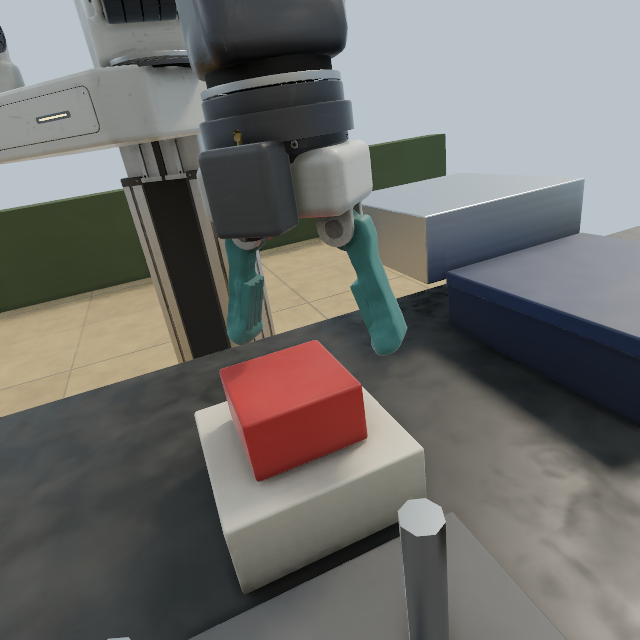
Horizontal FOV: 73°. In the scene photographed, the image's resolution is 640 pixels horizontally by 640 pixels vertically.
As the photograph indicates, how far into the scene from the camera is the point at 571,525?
0.229 m

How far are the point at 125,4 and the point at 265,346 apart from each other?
42.7 cm

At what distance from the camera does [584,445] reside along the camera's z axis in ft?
0.912

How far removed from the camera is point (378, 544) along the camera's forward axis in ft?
0.769

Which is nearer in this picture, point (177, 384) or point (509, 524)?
point (509, 524)

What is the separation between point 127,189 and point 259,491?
811mm

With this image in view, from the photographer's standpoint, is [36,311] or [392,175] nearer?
[36,311]

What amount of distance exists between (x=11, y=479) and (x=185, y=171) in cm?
61.5

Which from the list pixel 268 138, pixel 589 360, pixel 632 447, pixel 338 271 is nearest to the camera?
pixel 268 138

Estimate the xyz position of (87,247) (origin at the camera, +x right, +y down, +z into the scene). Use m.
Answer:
(-1.785, -0.557, 3.335)

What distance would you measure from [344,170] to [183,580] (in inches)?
8.77

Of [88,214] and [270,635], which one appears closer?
[270,635]

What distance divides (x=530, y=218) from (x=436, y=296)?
0.433 feet

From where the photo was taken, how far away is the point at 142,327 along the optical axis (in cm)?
259.0

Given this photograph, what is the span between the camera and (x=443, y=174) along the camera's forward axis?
14.145 ft

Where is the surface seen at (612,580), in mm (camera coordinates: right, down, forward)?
(135, 120, 201)

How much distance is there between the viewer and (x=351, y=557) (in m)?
0.230

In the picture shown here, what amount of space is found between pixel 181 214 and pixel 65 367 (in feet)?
5.893

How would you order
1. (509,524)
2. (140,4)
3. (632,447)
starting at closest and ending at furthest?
(509,524) → (632,447) → (140,4)

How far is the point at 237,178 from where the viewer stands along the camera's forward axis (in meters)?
0.170

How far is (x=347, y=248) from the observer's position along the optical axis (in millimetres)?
207

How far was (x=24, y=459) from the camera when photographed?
0.347m

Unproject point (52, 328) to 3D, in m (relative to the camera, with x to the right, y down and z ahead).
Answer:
(-1.720, 0.055, 2.792)
